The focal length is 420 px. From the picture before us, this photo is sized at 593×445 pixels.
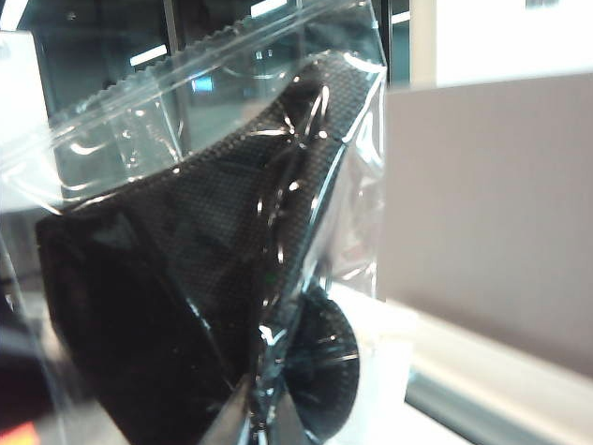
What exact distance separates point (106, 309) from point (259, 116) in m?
0.059

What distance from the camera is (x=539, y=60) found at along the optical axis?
1730mm

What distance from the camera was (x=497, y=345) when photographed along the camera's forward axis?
1.558 feet

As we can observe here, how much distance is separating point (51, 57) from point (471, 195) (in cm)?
369.2

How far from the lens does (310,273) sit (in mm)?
99

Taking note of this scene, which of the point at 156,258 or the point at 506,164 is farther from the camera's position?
the point at 506,164

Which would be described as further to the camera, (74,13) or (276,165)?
(74,13)

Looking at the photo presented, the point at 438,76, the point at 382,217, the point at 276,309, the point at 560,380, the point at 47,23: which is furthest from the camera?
the point at 47,23

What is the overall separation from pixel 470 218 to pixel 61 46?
3.677 metres

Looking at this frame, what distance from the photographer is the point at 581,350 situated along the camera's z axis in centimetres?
42.2

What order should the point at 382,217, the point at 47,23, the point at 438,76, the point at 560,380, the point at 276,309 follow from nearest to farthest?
the point at 276,309 < the point at 560,380 < the point at 382,217 < the point at 438,76 < the point at 47,23

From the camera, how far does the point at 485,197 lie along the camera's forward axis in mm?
468

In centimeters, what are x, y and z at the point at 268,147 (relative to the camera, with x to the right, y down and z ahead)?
(-0.7, -1.8, 10.1)

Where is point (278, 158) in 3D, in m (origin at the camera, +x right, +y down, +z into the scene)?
(-0.004, -0.015, 0.100)

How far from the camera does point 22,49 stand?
1.626 m

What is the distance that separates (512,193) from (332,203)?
0.405 m

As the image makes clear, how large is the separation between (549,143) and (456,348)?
0.821ft

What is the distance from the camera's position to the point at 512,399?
0.450 meters

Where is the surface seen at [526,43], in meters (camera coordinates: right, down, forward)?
(0.933, -0.727, 1.726)

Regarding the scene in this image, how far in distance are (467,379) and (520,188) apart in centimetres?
22.5

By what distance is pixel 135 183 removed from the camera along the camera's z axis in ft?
0.336

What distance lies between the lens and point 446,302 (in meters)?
0.548

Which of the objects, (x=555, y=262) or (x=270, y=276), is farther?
(x=555, y=262)
